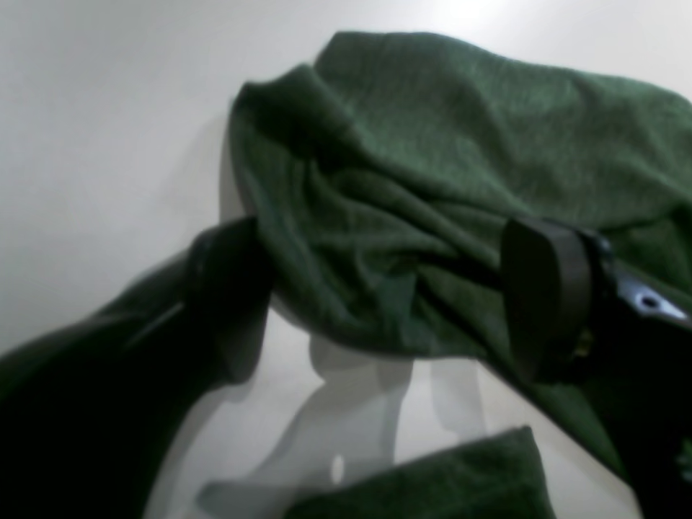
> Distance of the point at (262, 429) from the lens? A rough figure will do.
Depth: 11 cm.
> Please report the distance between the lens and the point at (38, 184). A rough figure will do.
Its depth is about 10 cm.
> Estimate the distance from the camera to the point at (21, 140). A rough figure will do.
Roughly 11 cm from the viewpoint.
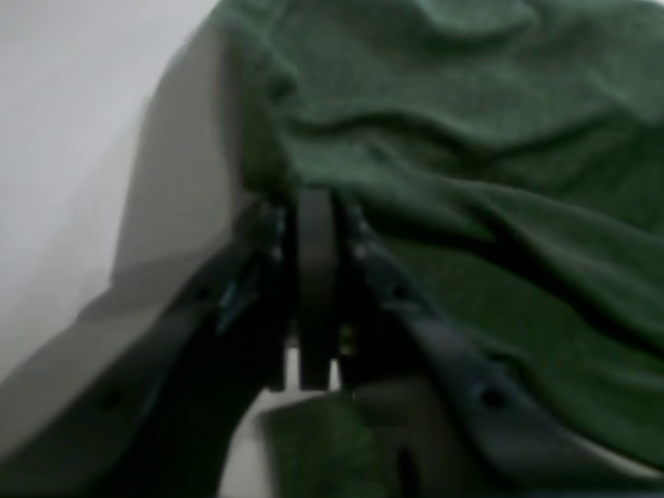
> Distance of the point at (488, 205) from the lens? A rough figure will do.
Depth: 19 cm.
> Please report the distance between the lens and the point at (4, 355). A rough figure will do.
Its depth is about 12 cm.
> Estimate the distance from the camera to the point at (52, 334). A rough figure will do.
Roughly 13 cm from the viewpoint.
